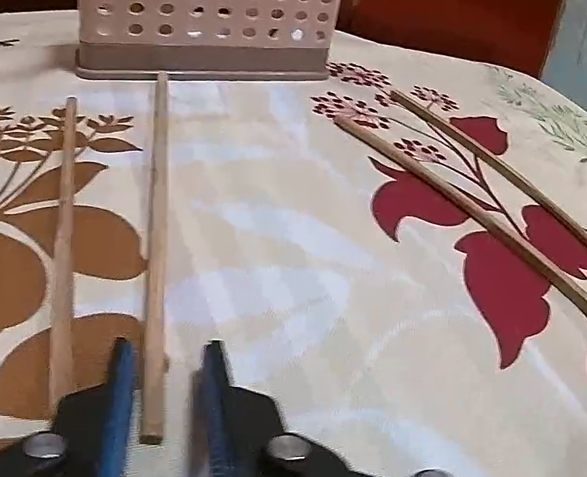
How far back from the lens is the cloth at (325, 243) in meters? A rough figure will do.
Estimated at 0.19 metres.
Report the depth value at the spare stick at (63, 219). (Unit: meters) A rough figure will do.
Its depth is about 0.16 metres.
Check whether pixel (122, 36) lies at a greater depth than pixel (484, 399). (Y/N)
Y.
